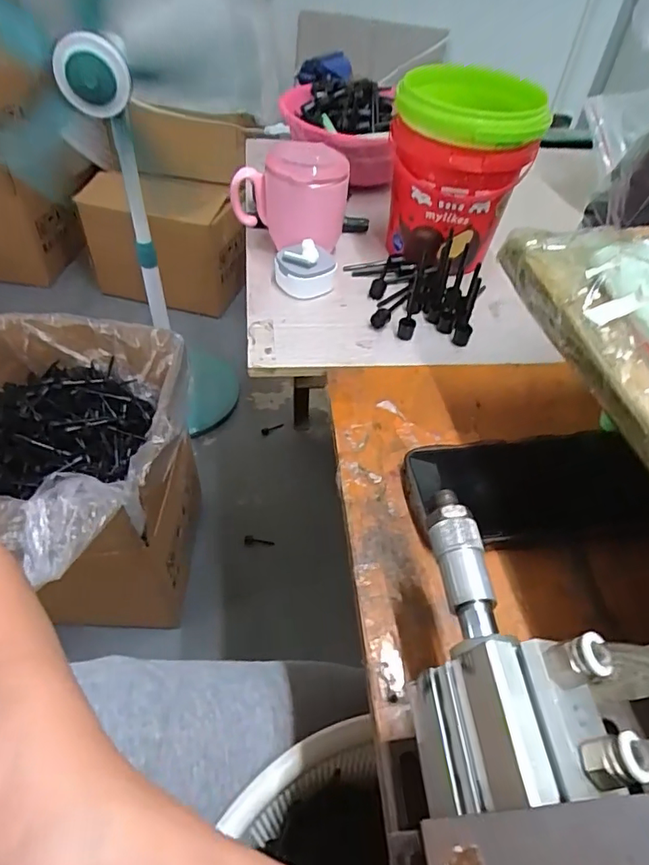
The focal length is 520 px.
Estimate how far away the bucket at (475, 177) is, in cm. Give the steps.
Opposite edges: (468, 66), (468, 272)
Real size: about 20.9 cm
Apparent size = 272 - 66 = 206 px
Depth = focal length * real size / apparent size = 520 * 20.9 / 206 = 52.8 cm
